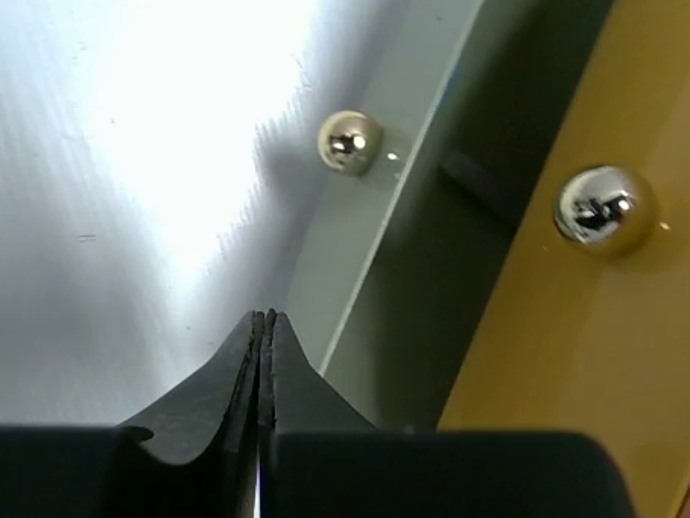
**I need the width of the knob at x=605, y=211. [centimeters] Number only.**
2.2

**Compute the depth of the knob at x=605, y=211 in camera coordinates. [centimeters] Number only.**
14.1

